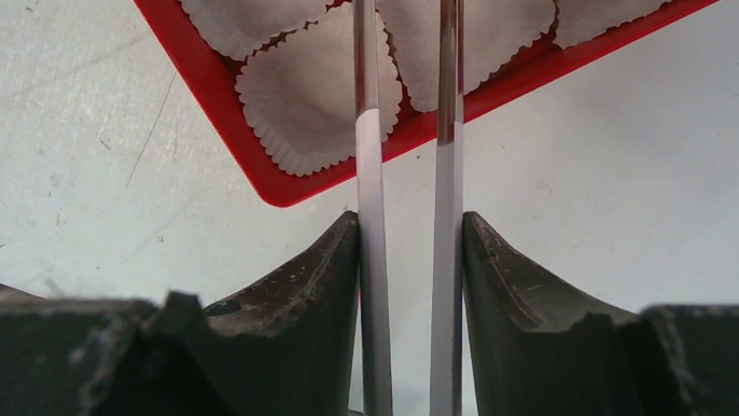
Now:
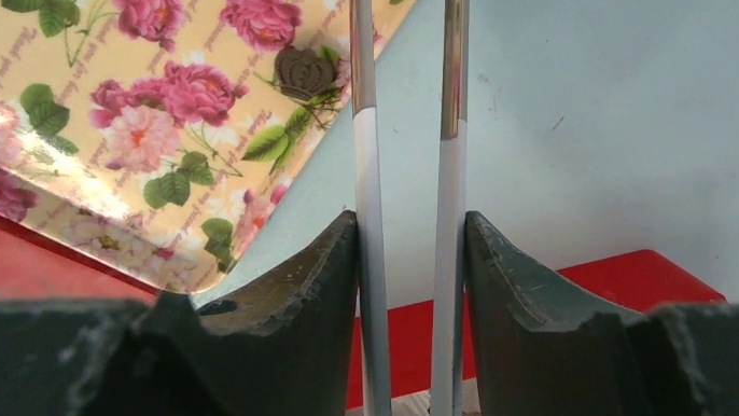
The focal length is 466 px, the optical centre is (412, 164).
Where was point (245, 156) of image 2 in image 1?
out of view
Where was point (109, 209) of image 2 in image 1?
out of view
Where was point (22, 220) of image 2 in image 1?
out of view
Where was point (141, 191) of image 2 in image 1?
out of view
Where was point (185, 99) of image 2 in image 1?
out of view
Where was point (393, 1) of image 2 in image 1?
out of view
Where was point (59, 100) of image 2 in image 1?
out of view
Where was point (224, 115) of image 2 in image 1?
out of view
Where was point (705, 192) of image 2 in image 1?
out of view
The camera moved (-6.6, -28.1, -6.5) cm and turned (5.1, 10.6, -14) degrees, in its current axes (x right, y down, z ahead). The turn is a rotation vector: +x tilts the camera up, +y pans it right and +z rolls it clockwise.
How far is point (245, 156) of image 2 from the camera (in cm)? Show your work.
In image 1: out of view, so can't triangulate
Depth: about 23.0 cm
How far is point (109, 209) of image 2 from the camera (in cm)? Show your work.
In image 1: out of view, so can't triangulate
Depth: about 22.5 cm
